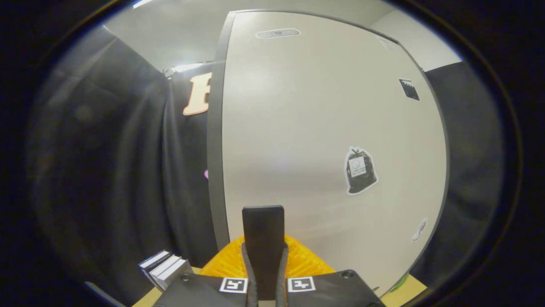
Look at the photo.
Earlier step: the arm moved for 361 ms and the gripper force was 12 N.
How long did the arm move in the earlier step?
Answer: The arm moved for 361 ms.
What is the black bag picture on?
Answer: The black bag picture is on the large pale panel.
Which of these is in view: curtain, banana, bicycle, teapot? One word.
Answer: Curtain
Tell me the distance from the viewpoint to the point at (322, 133). [cm] Roughly is fine.
Answer: 15 cm.
In three-dimensional space, how far apart are the black bag-shaped sticker at (360, 171) and the point at (322, 133), in cm? Roughly is fine.
Answer: 6 cm.
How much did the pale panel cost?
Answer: Can't tell from the photo.
quick check: the black bag-shaped sticker at (360, 171) or the point at (269, 238) closer to cam?
Answer: The point at (269, 238).
